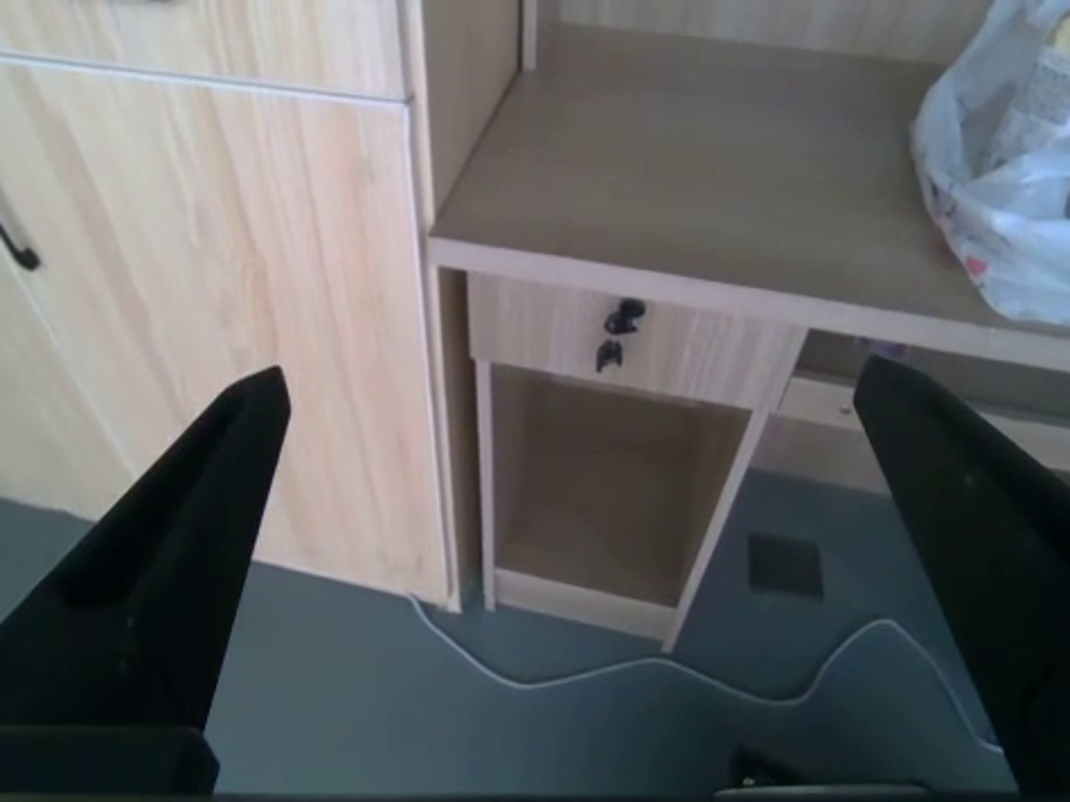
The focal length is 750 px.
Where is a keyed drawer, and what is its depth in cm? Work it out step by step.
Position in the image: (697, 357)
Endpoints: (472, 315), (780, 370)
Size in the image = √((780 − 472)² + (370 − 315)²) = 313 px
Actual size ≈ 26.4 cm
Distance = focal length × actual size ÷ size in the image = 750 × 26.4 ÷ 313 = 63.3 cm
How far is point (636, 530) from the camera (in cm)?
103.0
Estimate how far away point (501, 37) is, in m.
0.68
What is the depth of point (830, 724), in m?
0.98
